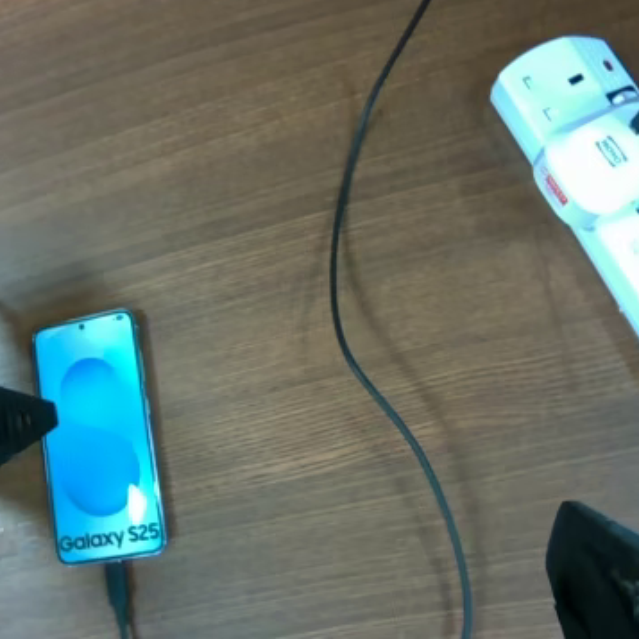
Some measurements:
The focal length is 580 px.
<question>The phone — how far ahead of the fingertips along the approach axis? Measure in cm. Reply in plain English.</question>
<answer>Roughly 20.1 cm.</answer>
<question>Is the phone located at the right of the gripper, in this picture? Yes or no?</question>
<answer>no</answer>
